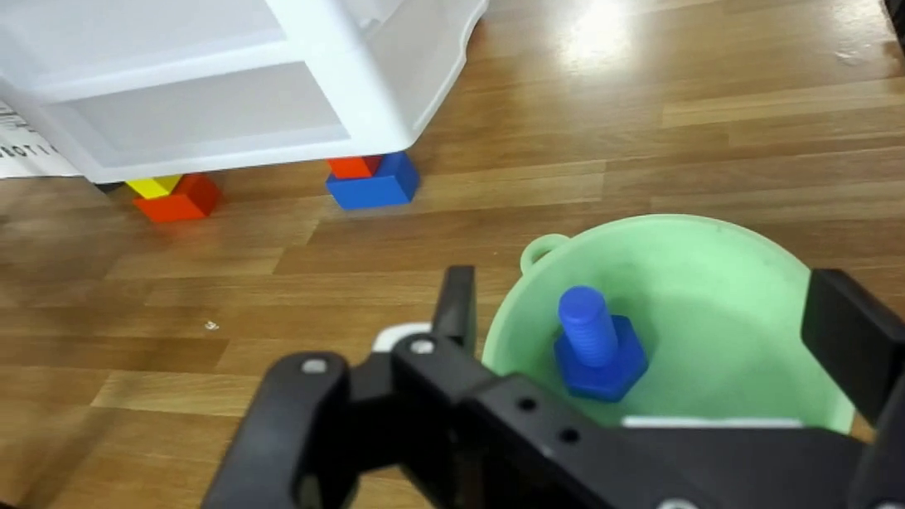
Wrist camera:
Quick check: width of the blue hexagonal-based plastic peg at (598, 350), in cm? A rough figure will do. 4
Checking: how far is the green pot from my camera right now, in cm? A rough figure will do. 32
